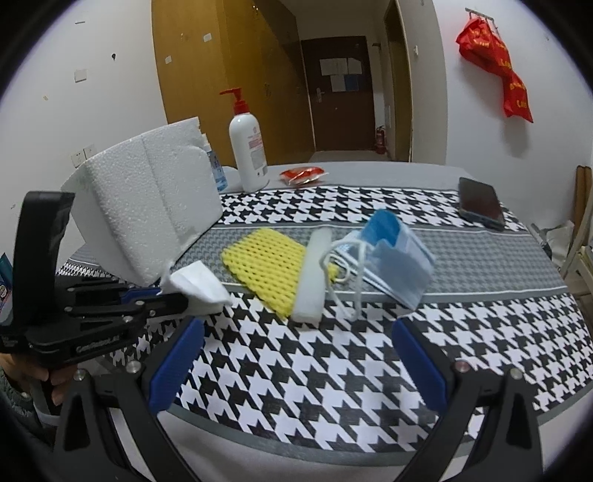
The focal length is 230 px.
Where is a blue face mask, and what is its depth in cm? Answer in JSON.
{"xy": [396, 261], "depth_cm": 12.4}
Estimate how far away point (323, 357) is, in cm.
14.3
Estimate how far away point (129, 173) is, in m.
0.176
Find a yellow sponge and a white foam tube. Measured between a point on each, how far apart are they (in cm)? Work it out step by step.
Yellow sponge: at (266, 260), depth ≈ 22.0 cm
White foam tube: at (310, 301), depth ≈ 16.2 cm
Gap in the image plane ≈ 4.8 cm
Depth gap = 22.0 - 16.2 = 5.8 cm
Straight-line distance = √(gap in the image plane² + depth gap²) = √(4.8² + 5.8²) = 7.5 cm
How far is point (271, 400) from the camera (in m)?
0.122
